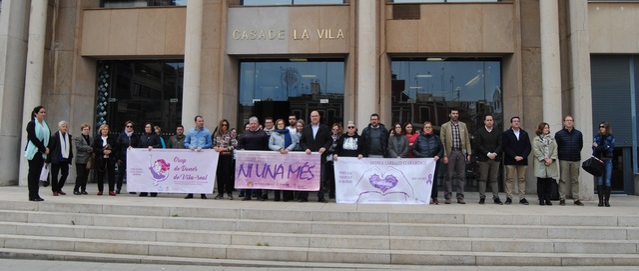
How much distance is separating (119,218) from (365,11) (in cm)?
907

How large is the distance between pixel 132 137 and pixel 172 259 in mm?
5571

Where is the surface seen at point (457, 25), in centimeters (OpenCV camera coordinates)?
(449, -357, 1420)

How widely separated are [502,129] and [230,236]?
35.1 feet

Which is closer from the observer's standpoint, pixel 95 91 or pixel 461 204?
pixel 461 204

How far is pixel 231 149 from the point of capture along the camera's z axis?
1060cm

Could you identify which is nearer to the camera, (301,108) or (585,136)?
(585,136)

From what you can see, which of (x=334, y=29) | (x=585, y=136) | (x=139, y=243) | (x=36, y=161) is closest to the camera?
(x=139, y=243)

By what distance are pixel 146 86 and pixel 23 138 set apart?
165 inches

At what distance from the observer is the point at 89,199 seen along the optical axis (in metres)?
9.80

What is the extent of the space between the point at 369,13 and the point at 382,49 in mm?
1417

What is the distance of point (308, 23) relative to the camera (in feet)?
47.5

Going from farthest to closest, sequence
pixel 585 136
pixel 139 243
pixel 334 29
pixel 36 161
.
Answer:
pixel 334 29
pixel 585 136
pixel 36 161
pixel 139 243

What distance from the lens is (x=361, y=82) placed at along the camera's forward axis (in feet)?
43.7

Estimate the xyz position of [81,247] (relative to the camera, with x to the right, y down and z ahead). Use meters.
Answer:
(-4.00, 1.88, 7.34)

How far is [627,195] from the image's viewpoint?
1393cm

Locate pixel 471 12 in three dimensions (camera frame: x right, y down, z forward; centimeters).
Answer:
(494, -399, 1420)

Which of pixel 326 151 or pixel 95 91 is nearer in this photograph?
pixel 326 151

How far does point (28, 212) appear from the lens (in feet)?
27.3

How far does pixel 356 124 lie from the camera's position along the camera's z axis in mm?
13844

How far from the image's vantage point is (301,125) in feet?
34.8

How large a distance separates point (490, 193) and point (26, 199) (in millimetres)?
12415

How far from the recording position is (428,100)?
1493 centimetres
